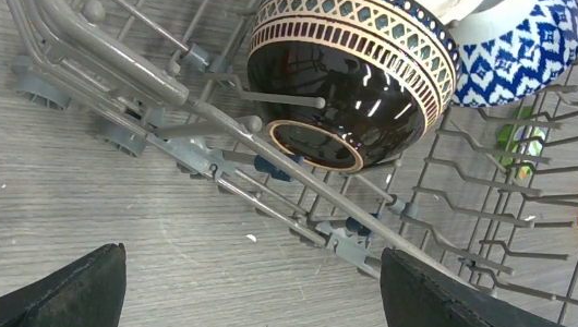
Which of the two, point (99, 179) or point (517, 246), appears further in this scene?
point (517, 246)

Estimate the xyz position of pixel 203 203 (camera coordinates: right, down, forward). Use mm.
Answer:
(-57, 26, 306)

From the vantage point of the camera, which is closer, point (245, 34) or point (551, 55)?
point (245, 34)

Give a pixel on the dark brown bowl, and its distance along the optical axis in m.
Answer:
(347,70), 0.208 m

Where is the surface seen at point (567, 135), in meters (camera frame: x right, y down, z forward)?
(0.332, -0.032, 0.587)

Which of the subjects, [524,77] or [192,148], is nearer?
[192,148]

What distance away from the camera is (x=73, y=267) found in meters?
0.115

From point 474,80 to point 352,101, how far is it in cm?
15.9

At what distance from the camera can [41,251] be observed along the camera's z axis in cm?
24.9

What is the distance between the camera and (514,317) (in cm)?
8.7

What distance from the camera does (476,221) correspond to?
1.591ft

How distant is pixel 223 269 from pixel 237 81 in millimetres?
136

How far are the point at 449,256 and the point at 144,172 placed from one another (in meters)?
0.311

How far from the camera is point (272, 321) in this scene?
1.119ft

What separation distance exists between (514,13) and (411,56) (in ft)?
0.464

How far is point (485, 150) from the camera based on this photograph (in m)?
0.474

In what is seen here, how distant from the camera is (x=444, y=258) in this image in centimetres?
45.4

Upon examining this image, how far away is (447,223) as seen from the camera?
18.04 inches
